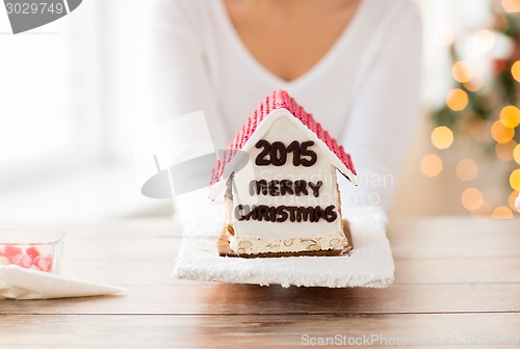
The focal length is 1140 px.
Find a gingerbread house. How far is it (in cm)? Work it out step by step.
Pixel: (282, 186)
Opposite edges: (278, 90), (286, 254)
Span in pixels = sqrt((286 - 278)**2 + (254 - 90)**2) = 164 px
Actual span ~ 19.1 cm
Distance = focal length * actual span / span in pixels = 1140 * 19.1 / 164 = 132.8 cm
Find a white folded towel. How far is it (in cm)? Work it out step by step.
Pixel: (286, 269)
Opposite edges: (180, 250), (392, 259)
Span in pixels = sqrt((392 - 180)**2 + (259 - 250)**2) = 212 px
Actual span ~ 24.4 cm
Distance = focal length * actual span / span in pixels = 1140 * 24.4 / 212 = 131.2 cm
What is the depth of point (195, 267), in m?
1.29
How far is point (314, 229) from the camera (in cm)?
133.3
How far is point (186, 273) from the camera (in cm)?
129.1
